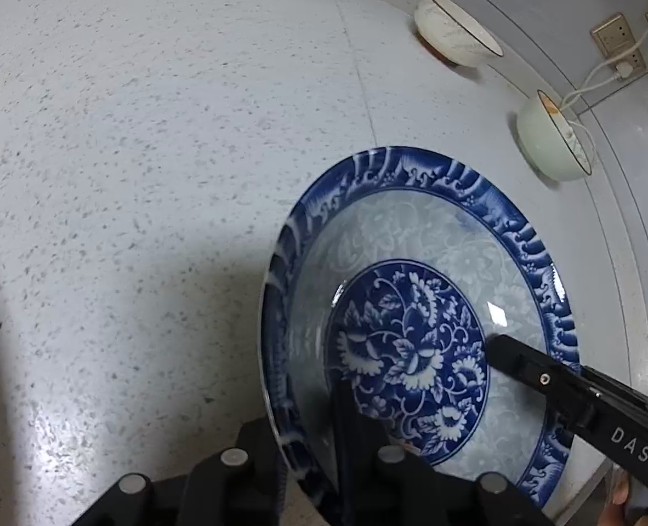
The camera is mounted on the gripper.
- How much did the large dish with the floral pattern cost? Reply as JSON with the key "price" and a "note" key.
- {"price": null, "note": "The photo can't show what it cost."}
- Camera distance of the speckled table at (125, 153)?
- 0.12 m
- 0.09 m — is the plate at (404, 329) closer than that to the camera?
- nope
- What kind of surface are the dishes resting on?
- They are resting on a white surface with grey speckles.
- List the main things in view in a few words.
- Plate, two bowls, wall socket, white cable, black gripper parts
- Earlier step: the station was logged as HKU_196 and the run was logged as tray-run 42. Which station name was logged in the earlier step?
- The station was logged as HKU_196.
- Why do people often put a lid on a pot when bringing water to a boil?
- A lid keeps the heat in, so the water boils sooner.
